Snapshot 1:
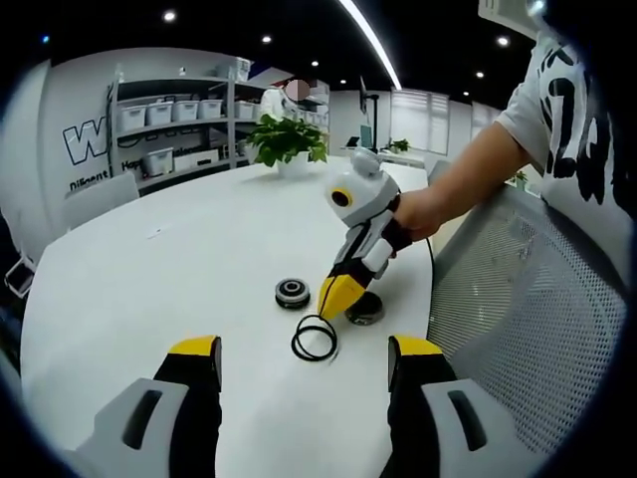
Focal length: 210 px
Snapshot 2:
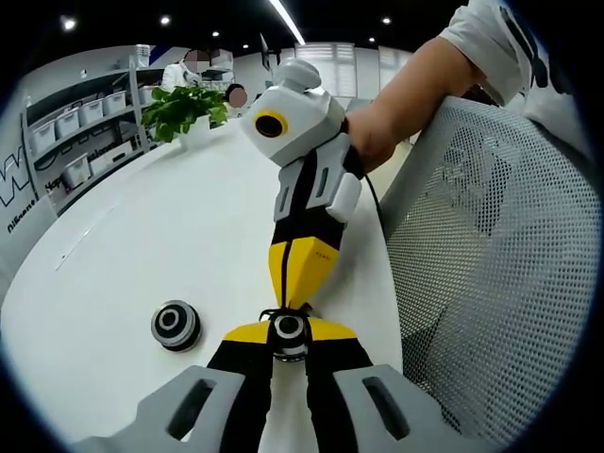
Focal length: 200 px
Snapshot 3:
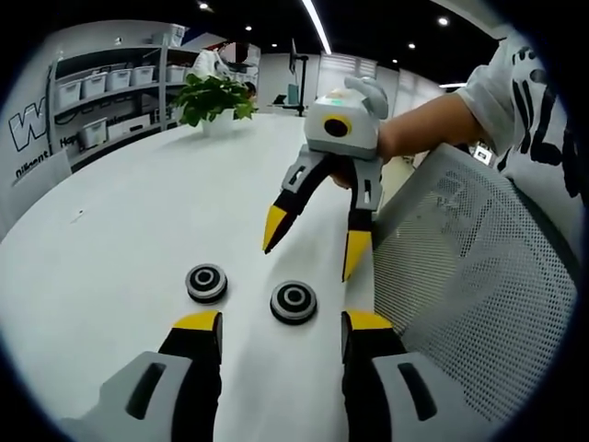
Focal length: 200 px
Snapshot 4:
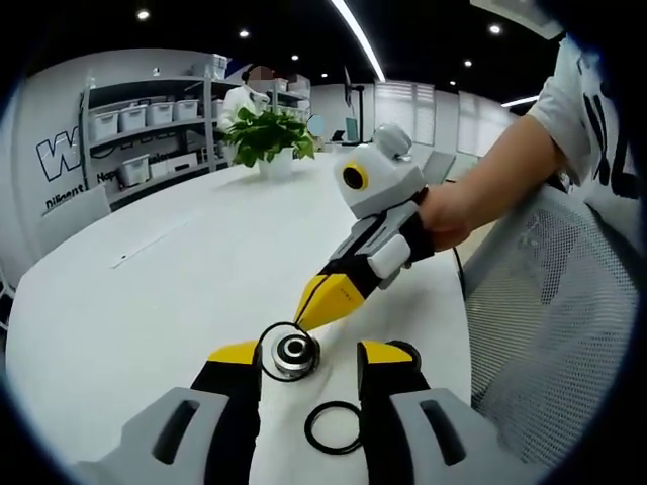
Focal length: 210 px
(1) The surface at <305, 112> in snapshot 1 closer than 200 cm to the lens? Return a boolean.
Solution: False
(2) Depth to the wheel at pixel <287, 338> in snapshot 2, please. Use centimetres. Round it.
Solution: 11
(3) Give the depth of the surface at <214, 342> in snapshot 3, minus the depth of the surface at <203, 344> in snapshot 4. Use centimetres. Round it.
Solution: -10
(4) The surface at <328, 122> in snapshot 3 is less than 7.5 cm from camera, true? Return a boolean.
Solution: False
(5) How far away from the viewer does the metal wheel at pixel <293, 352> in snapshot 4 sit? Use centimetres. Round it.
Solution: 16
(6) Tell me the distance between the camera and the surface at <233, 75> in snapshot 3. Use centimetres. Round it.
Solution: 288
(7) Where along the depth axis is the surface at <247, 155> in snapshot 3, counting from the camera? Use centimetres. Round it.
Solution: 54
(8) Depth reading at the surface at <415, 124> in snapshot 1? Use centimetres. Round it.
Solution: 428
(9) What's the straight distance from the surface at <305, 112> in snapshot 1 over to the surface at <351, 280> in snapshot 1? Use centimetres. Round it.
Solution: 419
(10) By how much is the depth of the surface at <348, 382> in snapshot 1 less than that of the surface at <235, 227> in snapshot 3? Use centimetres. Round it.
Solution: 11
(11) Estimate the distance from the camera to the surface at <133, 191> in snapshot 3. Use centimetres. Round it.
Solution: 33
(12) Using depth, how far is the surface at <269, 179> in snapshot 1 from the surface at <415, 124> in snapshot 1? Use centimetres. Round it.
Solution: 516
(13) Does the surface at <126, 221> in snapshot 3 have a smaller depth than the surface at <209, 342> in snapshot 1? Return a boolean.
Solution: False
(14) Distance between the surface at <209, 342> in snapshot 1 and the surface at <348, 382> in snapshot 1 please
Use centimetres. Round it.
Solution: 13
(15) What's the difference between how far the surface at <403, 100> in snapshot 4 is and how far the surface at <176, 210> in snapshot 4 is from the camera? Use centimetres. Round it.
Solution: 358
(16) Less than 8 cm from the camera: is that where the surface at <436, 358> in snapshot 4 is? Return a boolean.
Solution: False
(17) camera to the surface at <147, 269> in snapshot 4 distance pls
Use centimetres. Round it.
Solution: 28
